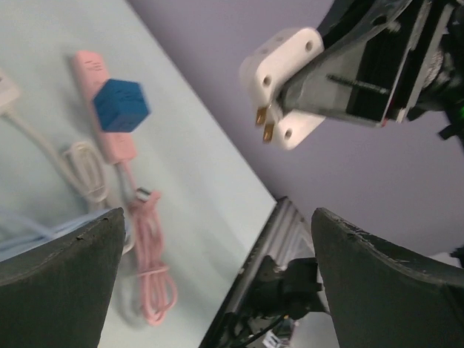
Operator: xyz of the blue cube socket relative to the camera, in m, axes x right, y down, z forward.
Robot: (-0.146, -0.099, 0.466)
